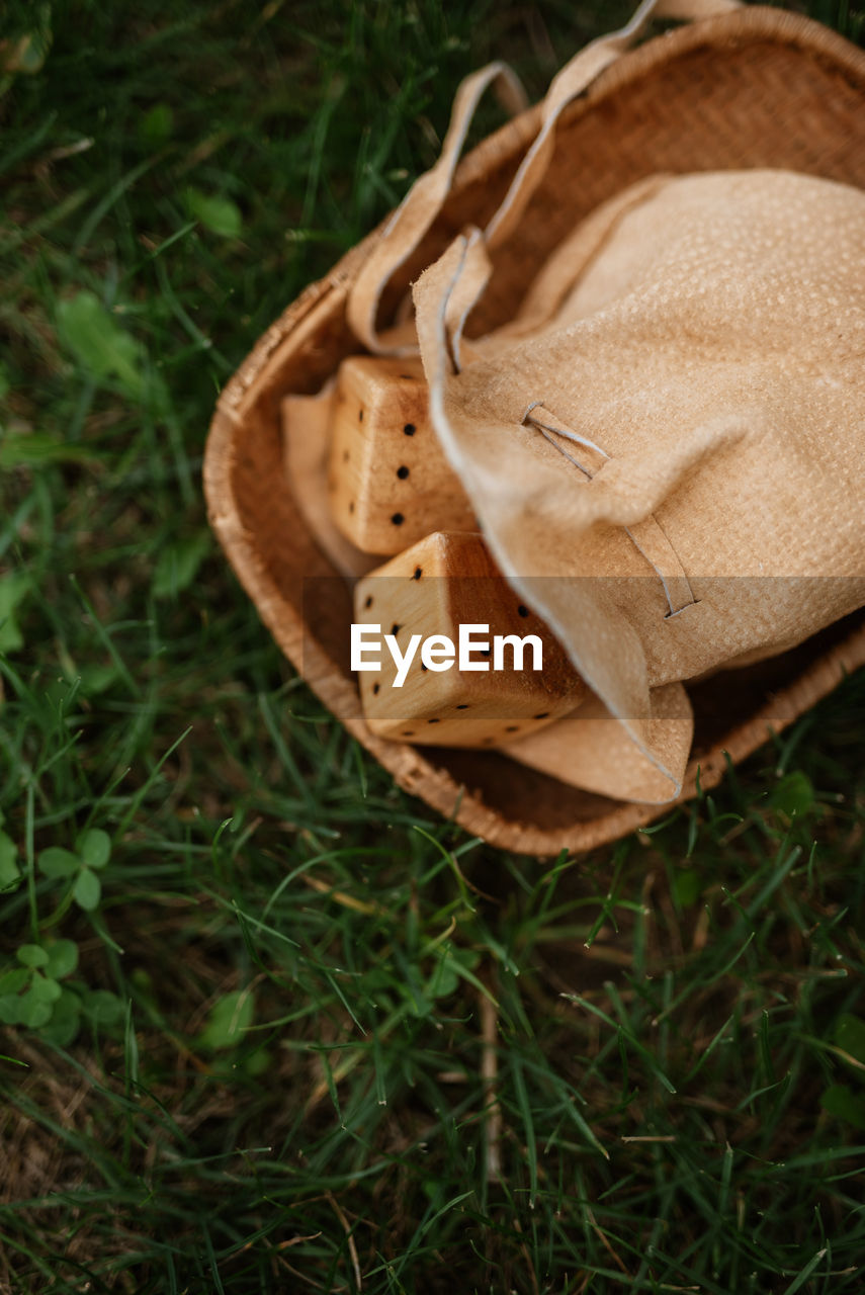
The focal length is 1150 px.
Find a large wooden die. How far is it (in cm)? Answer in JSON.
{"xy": [443, 675], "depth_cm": 51.4}
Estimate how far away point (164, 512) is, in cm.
68.7
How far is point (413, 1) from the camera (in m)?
0.693
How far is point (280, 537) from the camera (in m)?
0.627
